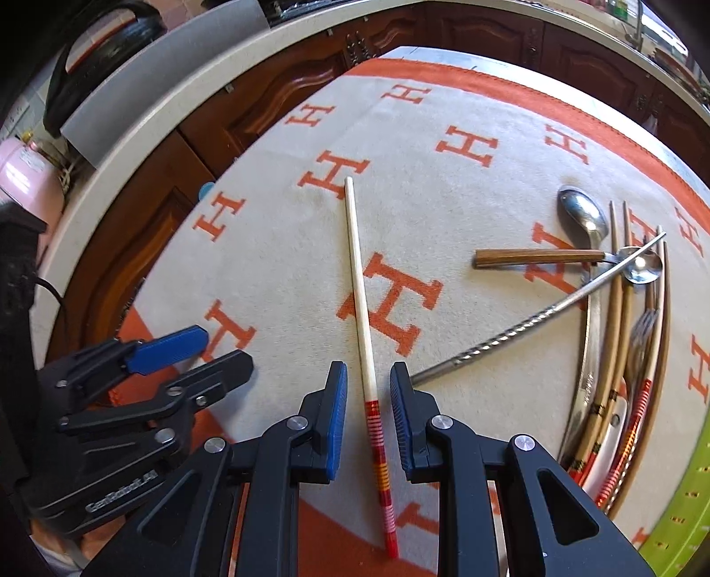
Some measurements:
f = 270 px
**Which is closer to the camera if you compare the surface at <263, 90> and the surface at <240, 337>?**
The surface at <240, 337>.

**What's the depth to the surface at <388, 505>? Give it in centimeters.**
10.7 cm.

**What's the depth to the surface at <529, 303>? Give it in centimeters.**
13.2 cm.

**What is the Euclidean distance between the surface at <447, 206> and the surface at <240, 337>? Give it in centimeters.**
15.6 cm.

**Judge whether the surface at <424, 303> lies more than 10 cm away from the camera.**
Yep.

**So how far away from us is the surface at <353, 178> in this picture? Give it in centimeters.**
18.7 cm.

